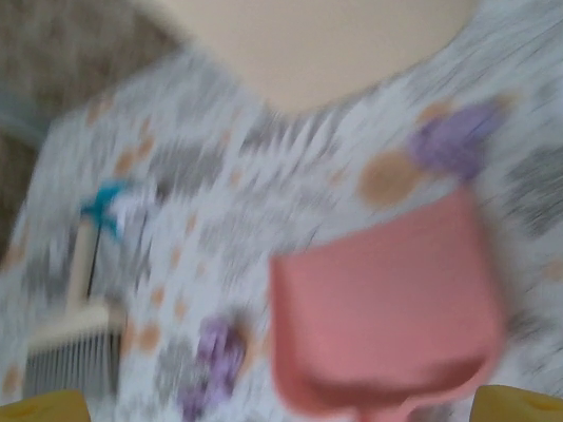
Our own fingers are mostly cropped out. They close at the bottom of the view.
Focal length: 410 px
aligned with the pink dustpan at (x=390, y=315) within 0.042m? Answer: No.
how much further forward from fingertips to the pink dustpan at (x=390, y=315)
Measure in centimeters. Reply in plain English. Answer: Measured along the approach axis, the fingertips are short of the pink dustpan at (x=390, y=315) by 14.7cm.
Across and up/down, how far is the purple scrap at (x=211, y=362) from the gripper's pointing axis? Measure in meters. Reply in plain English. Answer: The in-plane displacement from the gripper axis to the purple scrap at (x=211, y=362) amounts to 0.046m to the left and 0.125m down.
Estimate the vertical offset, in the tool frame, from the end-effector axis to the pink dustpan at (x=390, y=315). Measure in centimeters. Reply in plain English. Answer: The TCP, moving up or down in the gripper frame to center on the pink dustpan at (x=390, y=315), needs to go 7.5cm down.
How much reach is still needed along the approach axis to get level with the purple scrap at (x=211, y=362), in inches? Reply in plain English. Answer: In the pointing direction, the distance still to close between the jaws and the purple scrap at (x=211, y=362) is 6.5in.
